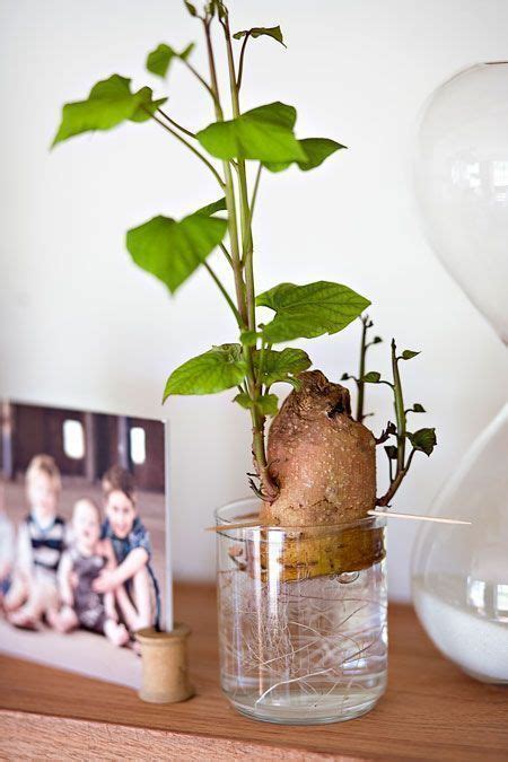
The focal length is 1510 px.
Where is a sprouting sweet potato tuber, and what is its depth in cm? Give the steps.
Pixel: (322, 481)
Endpoints: (313, 370), (329, 571)
Apparent size = √((329 − 313)² + (571 − 370)²) = 202 px
Physical size ≈ 9.1 cm
Distance = focal length × physical size / apparent size = 1510 × 9.1 / 202 = 68.0 cm
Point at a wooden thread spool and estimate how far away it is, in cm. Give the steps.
Pixel: (165, 665)
Endpoints: (164, 632), (165, 702)
Apparent size = √((165 − 164)² + (702 − 632)²) = 70 px
Physical size ≈ 3.4 cm
Distance = focal length × physical size / apparent size = 1510 × 3.4 / 70 = 73.3 cm
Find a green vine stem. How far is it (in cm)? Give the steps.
Pixel: (241, 262)
Endpoints: (220, 18), (268, 499)
Apparent size = √((268 − 220)² + (499 − 18)²) = 483 px
Physical size ≈ 21.3 cm
Distance = focal length × physical size / apparent size = 1510 × 21.3 / 483 = 66.6 cm
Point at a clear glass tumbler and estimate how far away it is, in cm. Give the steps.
Pixel: (301, 619)
Endpoints: (254, 499), (320, 723)
Apparent size = √((320 − 254)² + (723 − 499)²) = 234 px
Physical size ≈ 10.7 cm
Distance = focal length × physical size / apparent size = 1510 × 10.7 / 234 = 69.0 cm
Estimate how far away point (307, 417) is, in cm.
68.4
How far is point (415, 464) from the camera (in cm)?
86.4
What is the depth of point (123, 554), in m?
0.766
